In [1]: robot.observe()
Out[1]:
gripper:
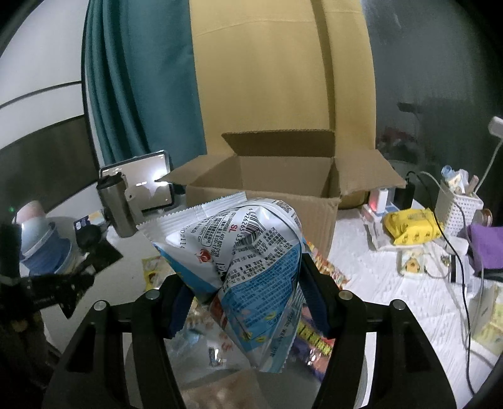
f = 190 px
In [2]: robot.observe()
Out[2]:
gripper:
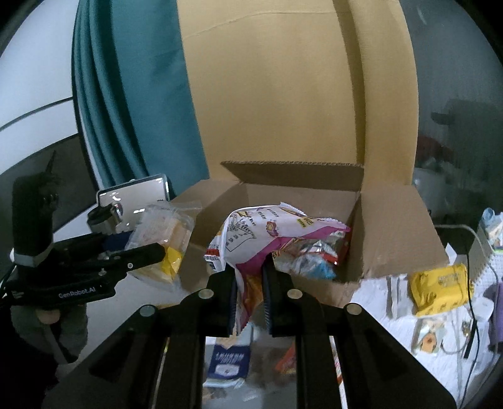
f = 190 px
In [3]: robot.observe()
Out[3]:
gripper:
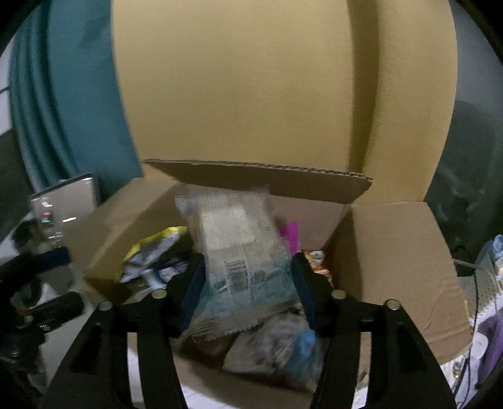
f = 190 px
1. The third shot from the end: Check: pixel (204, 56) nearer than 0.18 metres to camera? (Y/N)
N
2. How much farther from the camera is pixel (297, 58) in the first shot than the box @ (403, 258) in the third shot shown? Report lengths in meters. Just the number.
0.21
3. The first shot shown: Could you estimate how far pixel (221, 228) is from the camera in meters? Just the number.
0.09
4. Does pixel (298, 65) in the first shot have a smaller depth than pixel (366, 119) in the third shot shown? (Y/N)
N
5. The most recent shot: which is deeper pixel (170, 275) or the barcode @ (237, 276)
pixel (170, 275)
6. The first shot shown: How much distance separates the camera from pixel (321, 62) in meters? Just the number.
0.35
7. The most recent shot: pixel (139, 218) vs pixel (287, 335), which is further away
pixel (139, 218)
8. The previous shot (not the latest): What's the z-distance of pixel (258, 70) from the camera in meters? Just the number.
0.29
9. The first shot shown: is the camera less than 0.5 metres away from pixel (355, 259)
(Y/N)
Y
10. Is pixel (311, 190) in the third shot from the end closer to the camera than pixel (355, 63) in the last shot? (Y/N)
N
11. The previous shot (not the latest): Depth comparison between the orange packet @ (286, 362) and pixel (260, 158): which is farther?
pixel (260, 158)
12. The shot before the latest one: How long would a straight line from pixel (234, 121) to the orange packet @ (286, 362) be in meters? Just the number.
0.41
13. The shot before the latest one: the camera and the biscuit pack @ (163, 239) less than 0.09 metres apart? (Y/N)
N
